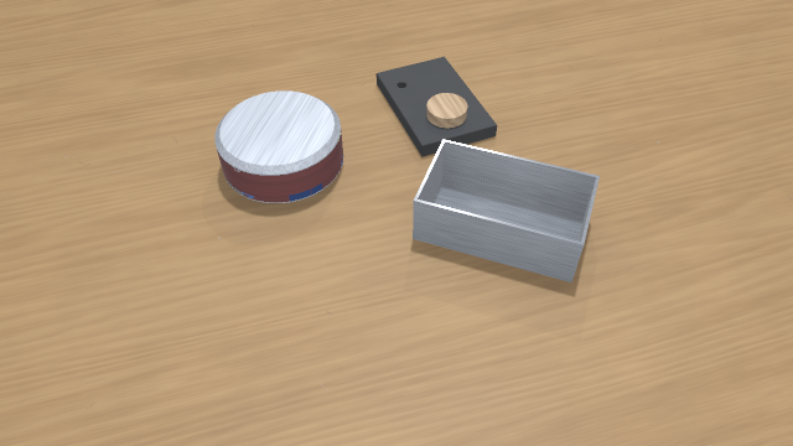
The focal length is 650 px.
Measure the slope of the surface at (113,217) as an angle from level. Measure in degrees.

0°.

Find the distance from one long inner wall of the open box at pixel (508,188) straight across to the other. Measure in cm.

5.5cm.

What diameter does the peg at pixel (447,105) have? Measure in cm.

3.0cm.

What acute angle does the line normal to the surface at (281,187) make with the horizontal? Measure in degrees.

0°.

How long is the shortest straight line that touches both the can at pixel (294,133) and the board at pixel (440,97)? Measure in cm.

5.1cm.

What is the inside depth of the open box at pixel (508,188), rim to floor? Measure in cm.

3.4cm.

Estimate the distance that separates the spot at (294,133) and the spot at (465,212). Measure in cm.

13.1cm.

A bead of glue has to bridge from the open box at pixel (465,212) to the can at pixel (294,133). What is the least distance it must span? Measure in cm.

6.7cm.

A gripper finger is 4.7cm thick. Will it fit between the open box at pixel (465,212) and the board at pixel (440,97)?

No.

